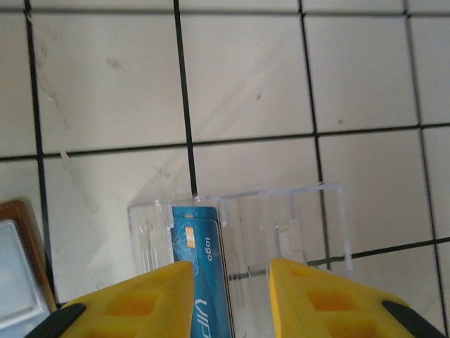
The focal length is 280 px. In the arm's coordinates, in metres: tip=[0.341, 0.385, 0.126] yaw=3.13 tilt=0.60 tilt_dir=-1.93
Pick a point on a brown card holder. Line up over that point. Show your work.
Brown card holder: at (13, 210)
Spot straight below the gripper: (210, 251)
Offset right in the image ≈ -0.117 m
Offset up in the image ≈ 0.019 m
Image right, in the arm's axes = (cos(yaw), sin(yaw)) = (cos(3.13), sin(3.13)) = (-1.000, 0.012)
Image up, in the arm's axes = (-sin(yaw), cos(yaw)) = (-0.012, -1.000)
Move = offset right · image right + offset up · image up = -0.117 · (-1.000, 0.012) + 0.019 · (-0.012, -1.000) = (0.117, -0.020) m
Goal = tip + move = (0.341, 0.385) + (0.117, -0.020) = (0.458, 0.365) m
Distance to move = √(0.117² + (-0.020)²) = 0.119 m
Lined up already (within 0.02 m)? 0.119 ≥ 0.02, so no
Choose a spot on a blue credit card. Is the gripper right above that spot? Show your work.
Blue credit card: at (195, 232)
Spot straight below the gripper: (210, 251)
Offset right in the image ≈ -0.006 m
Offset up in the image ≈ 0.008 m
Image right, in the arm's axes = (cos(yaw), sin(yaw)) = (cos(3.13), sin(3.13)) = (-1.000, 0.012)
Image up, in the arm's axes = (-sin(yaw), cos(yaw)) = (-0.012, -1.000)
Move = offset right · image right + offset up · image up = -0.006 · (-1.000, 0.012) + 0.008 · (-0.012, -1.000) = (0.006, -0.008) m
Goal = tip + move = (0.341, 0.385) + (0.006, -0.008) = (0.347, 0.377) m
Distance to move = √(0.006² + (-0.008)²) = 0.010 m
Lined up (within 0.02 m)? 0.010 < 0.02, so yes
